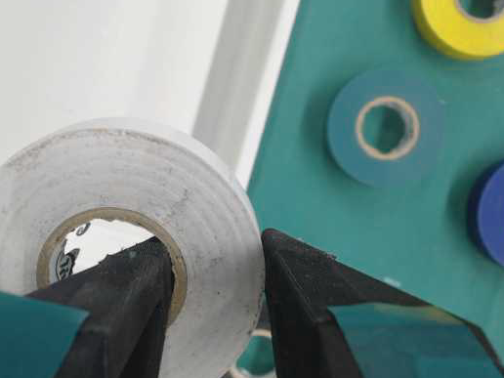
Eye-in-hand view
the tape at <384, 87> measured width: 7.0 cm
